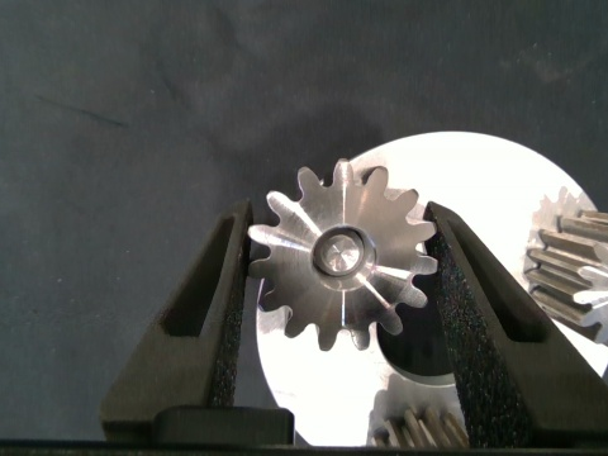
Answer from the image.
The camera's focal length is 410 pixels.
### Need depth of the larger gear at 340,259 from the camera.
(A) 0.23 m
(B) 0.11 m
(B) 0.11 m

### the point at 392,105 vs the point at 200,289, which is further away
(A) the point at 200,289
(B) the point at 392,105
(B) the point at 392,105

### What's the depth to the point at 262,237?
(A) 0.20 m
(B) 0.10 m
(B) 0.10 m

### The point at 251,119 or the point at 146,432, which one's closer?
(A) the point at 251,119
(B) the point at 146,432
(B) the point at 146,432

### How far back from the lens is the point at 93,31?
(A) 0.14 m
(B) 0.09 m
(A) 0.14 m

### How far off is the point at 105,340 from the larger gear at 340,259?
(A) 0.11 m
(B) 0.06 m
(A) 0.11 m

### Estimate the real-world distance between the point at 251,119 and the point at 392,105. No need to be exact.
0.05 m.

### How far is the point at 93,31 from the point at 200,289?
(A) 0.21 m
(B) 0.11 m
(B) 0.11 m

